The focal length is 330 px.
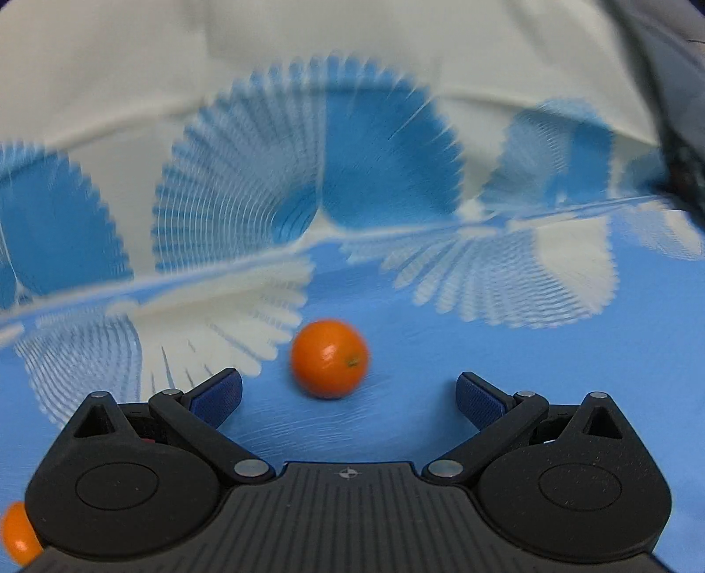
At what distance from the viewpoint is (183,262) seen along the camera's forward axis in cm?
24.0

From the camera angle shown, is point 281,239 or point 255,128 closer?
point 255,128

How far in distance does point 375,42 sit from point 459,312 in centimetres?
21.7

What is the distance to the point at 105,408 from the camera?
71mm

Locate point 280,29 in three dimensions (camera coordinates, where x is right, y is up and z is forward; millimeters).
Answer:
(-52, 201, 185)

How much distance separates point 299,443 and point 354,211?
0.617 ft

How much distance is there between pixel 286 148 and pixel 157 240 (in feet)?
0.409

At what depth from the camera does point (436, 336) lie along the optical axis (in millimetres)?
185

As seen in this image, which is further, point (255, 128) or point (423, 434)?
point (255, 128)

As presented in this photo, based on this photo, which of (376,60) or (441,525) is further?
(376,60)

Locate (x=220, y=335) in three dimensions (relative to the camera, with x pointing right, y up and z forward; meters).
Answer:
(-0.080, -0.025, 0.191)

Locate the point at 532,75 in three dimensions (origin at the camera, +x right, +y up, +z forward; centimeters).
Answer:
(19.1, 23.0, 24.9)

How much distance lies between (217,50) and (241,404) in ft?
0.795

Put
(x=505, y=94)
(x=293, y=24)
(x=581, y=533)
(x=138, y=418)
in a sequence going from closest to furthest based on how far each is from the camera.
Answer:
(x=581, y=533)
(x=138, y=418)
(x=293, y=24)
(x=505, y=94)

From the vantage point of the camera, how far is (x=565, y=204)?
0.325 meters

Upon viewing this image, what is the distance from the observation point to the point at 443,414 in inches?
5.80

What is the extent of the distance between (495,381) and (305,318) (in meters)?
0.117

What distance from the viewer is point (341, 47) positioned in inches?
7.95

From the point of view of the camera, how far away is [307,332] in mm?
154

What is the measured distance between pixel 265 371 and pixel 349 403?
0.162ft

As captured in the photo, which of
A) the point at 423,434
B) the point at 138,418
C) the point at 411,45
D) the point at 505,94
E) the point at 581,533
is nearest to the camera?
the point at 581,533

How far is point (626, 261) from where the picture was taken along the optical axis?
0.232m

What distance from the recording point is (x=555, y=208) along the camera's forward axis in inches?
12.39
